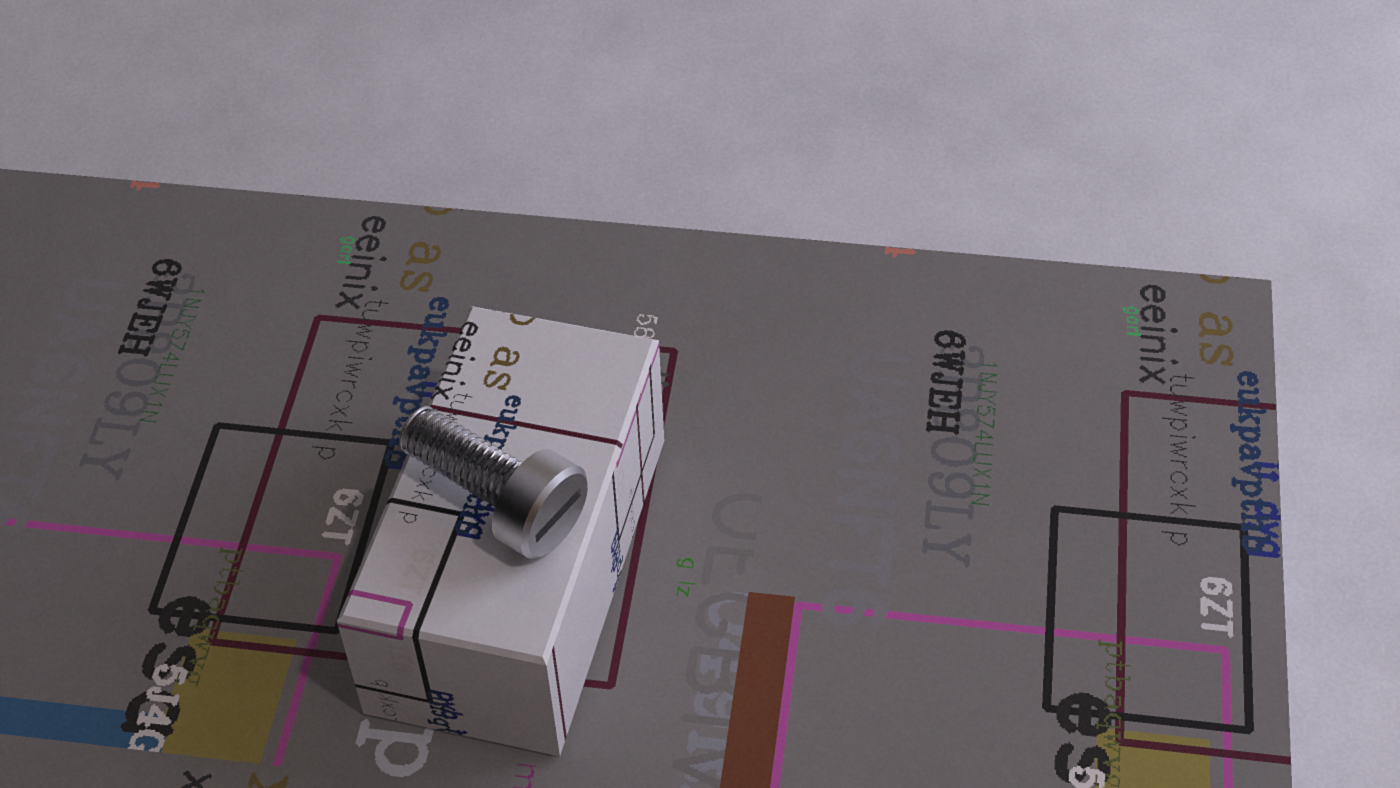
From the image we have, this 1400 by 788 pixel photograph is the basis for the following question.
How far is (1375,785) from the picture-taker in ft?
1.141

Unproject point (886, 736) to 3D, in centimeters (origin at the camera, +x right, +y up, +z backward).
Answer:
(2.8, -5.2, -32.0)

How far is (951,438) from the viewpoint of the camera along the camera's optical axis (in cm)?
35.5

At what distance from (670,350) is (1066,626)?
85 mm

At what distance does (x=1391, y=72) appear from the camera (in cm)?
45.4

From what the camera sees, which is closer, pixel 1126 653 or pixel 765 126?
pixel 1126 653

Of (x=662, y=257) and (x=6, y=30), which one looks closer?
(x=662, y=257)

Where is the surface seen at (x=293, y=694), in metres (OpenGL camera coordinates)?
(-0.063, -0.047, -0.326)

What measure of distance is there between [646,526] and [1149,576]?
82 mm

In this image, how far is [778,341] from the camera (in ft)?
1.210

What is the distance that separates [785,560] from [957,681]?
3.5cm

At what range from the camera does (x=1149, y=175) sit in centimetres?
43.6

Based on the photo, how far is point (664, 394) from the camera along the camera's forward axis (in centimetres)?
36.2

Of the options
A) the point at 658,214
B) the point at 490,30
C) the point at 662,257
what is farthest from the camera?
the point at 490,30

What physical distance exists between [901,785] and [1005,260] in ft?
0.355

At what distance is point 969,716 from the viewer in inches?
12.66

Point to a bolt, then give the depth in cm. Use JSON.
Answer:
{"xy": [502, 481], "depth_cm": 30.3}

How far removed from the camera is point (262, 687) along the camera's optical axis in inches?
12.88
